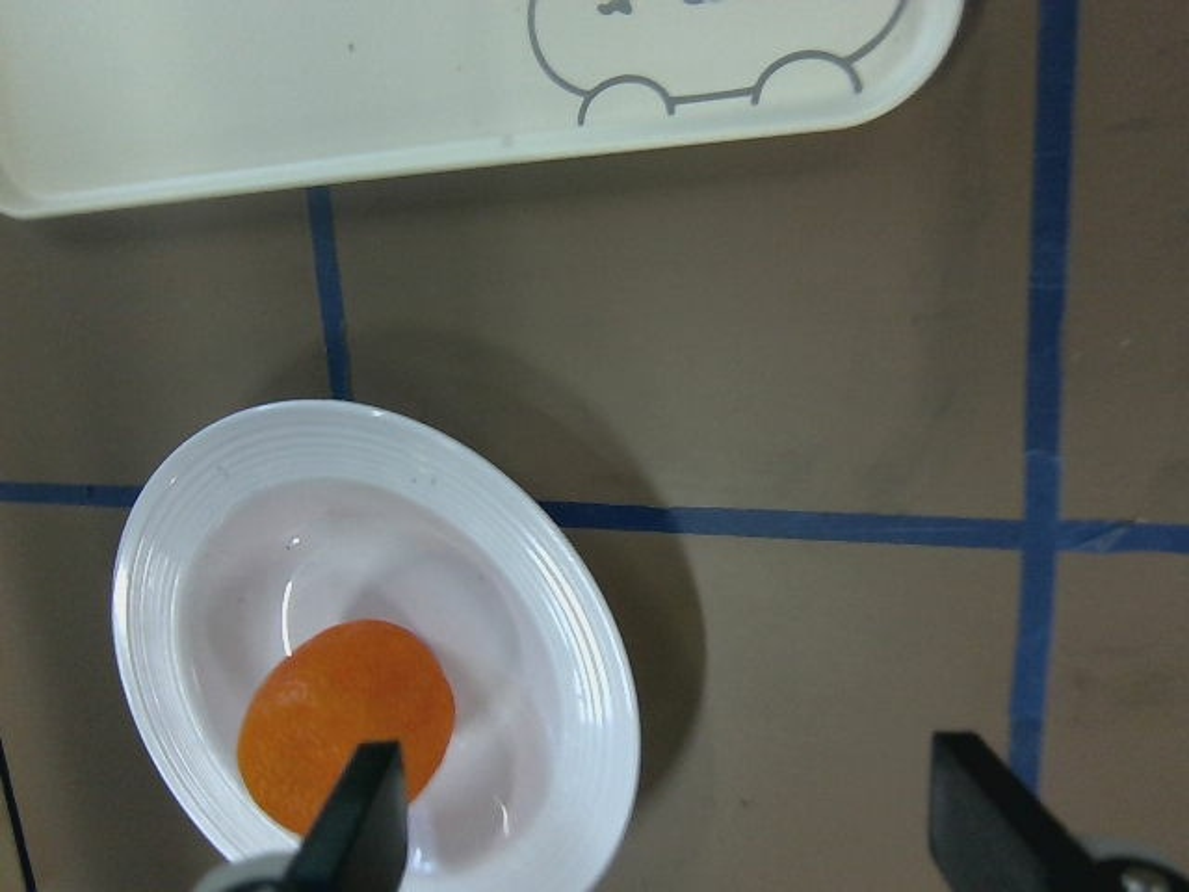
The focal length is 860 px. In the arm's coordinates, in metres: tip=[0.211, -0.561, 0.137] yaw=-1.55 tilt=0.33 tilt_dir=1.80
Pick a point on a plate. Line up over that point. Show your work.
Plate: at (307, 515)
Where the gripper would land: (767, 540)
Error right in the image ≈ -0.172 m
Error up in the image ≈ 0.003 m
Image right, in the arm's axes = (cos(yaw), sin(yaw)) = (cos(-1.55), sin(-1.55)) = (0.021, -1.000)
Image up, in the arm's axes = (-sin(yaw), cos(yaw)) = (1.000, 0.021)
Move = error right × image right + error up × image up = -0.172 × (0.021, -1.000) + 0.003 × (1.000, 0.021) = (-0.001, 0.172) m
New position = tip + move = (0.211, -0.561) + (-0.001, 0.172) = (0.210, -0.389) m
Length of the move = √((-0.001)² + 0.172²) = 0.172 m
Lined up already (within 0.02 m)? 0.172 ≥ 0.02, so no
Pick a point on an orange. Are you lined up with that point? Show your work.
Orange: at (365, 682)
Where the gripper would land: (767, 540)
Error right in the image ≈ -0.131 m
Error up in the image ≈ -0.046 m
Image right, in the arm's axes = (cos(yaw), sin(yaw)) = (cos(-1.55), sin(-1.55)) = (0.021, -1.000)
Image up, in the arm's axes = (-sin(yaw), cos(yaw)) = (1.000, 0.021)
Move = error right × image right + error up × image up = -0.131 × (0.021, -1.000) + (-0.046) × (1.000, 0.021) = (-0.049, 0.130) m
New position = tip + move = (0.211, -0.561) + (-0.049, 0.130) = (0.162, -0.431) m
Length of the move = √((-0.049)² + 0.130²) = 0.139 m
Lined up (within 0.02 m)? 0.139 ≥ 0.02, so no
